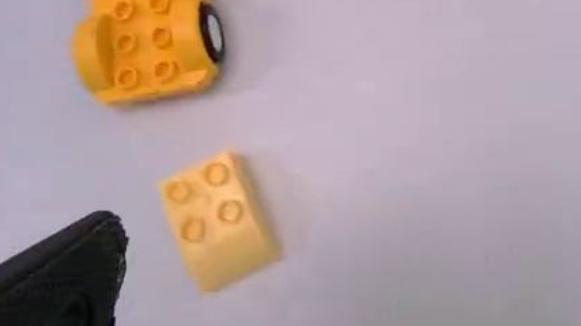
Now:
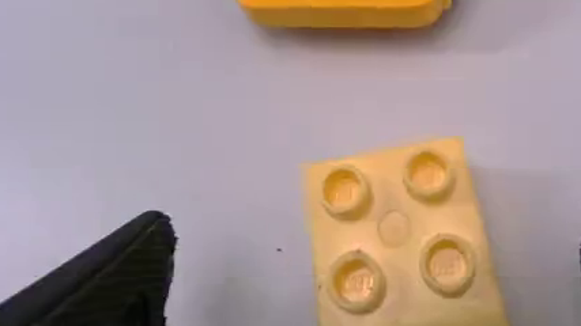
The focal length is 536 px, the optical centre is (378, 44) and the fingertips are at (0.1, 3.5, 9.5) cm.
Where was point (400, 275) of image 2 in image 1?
[210, 221]
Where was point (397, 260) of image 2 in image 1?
[208, 215]
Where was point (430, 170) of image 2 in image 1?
[216, 171]
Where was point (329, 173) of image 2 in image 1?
[168, 184]
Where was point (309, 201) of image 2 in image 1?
[161, 199]
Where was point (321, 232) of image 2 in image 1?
[170, 211]
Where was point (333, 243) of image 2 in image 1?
[177, 214]
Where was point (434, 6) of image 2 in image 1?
[206, 78]
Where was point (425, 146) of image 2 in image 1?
[211, 160]
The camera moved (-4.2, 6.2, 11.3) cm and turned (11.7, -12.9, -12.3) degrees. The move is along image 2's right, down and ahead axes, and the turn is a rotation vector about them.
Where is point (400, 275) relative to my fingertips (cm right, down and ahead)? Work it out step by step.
Same point in image 1: (210, 221)
Lens distortion: small
Without the rotation = (210, 221) rotated by (-11.7, 12.9, 12.3) degrees = (280, 309)
Disparity in x = 280 - 400 = -120 px
Pixels from centre = 280 - 378 = -98 px
Depth = (focal length * move right - pixels from centre * move ahead) / disparity = (536 * (-4.2) - (-98) * 11.3) / (-120) = (-2251.2 - (-1107.4)) / (-120) = -1143.8 / (-120) = 9.5 cm
Right of the camera = (x - centre x) * depth / focal length = (400 - 378) * 9.5 / 536 = 0.4 cm
Down from the camera = (y - centre y) * depth / focal length = (275 - 44) * 9.5 / 536 = 4.1 cm
Offset = (right, down, depth) - fingertips = (0.4, 4.1, 9.5) - (0.1, 3.5, 9.5) = (0.3, 0.6, 0.0) cm
Between the fingers? yes
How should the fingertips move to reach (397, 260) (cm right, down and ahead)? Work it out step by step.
Same point in image 1: (208, 215)
Lens distortion: small
Without the rotation = (208, 215) rotated by (-11.7, 12.9, 12.3) degrees = (280, 302)
Disparity in x = 280 - 397 = -117 px
Pixels from centre = 280 - 378 = -98 px
Depth = (focal length * move right - pixels from centre * move ahead) / disparity = (536 * (-4.2) - (-98) * 11.3) / (-117) = (-2251.2 - (-1107.4)) / (-117) = -1143.8 / (-117) = 9.8 cm
Right of the camera = (x - centre x) * depth / focal length = (397 - 378) * 9.8 / 536 = 0.3 cm
Down from the camera = (y - centre y) * depth / focal length = (260 - 44) * 9.8 / 536 = 3.9 cm
Offset = (right, down, depth) - fingertips = (0.3, 3.9, 9.8) - (0.1, 3.5, 9.5) = (0.2, 0.4, 0.3) cm
Between the fingers? yes
